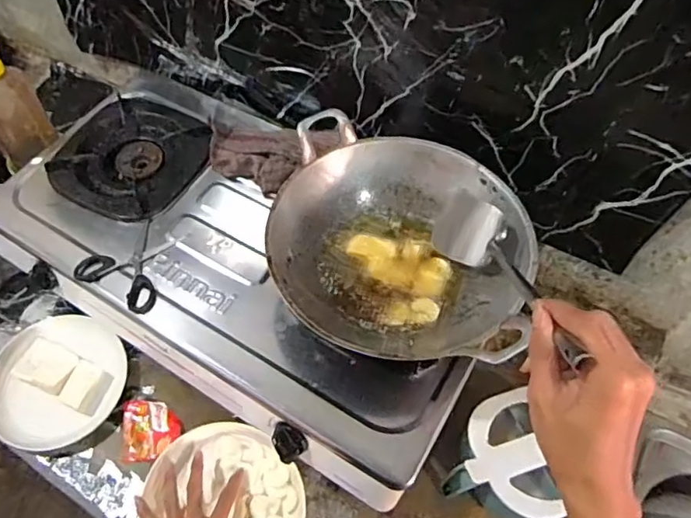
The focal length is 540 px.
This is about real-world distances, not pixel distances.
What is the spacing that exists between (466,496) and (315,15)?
2.065ft

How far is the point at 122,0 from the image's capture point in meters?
0.85

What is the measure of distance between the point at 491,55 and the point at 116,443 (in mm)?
650

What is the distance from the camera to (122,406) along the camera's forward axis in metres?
0.69

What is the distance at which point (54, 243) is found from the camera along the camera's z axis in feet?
2.33

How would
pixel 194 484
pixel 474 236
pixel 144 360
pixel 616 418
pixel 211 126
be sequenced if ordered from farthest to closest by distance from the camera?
pixel 211 126, pixel 144 360, pixel 474 236, pixel 194 484, pixel 616 418

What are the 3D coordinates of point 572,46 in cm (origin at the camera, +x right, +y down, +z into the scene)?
(22.1, -21.2, 58.0)

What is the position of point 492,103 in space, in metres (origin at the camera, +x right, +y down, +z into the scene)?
(0.167, -0.182, 0.669)

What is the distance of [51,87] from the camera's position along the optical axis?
103.6cm

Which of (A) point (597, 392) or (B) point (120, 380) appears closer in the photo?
(A) point (597, 392)

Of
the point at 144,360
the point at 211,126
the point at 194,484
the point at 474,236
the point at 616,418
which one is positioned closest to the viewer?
the point at 616,418

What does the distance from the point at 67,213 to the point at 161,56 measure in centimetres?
33.4

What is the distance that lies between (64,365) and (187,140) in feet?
1.21

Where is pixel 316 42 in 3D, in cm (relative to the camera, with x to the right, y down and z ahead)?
(-4.3, -28.8, 73.0)

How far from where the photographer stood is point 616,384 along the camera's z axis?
1.166 feet

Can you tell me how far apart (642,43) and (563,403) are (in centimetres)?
36.5

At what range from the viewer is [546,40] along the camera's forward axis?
58.8 centimetres

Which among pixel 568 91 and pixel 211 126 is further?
pixel 211 126

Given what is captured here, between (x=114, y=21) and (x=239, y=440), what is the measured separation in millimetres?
718

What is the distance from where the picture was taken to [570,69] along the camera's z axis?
0.60 metres

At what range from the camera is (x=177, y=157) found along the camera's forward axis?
79.1 cm

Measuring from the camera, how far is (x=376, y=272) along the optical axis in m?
0.66

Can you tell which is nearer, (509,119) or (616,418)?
(616,418)
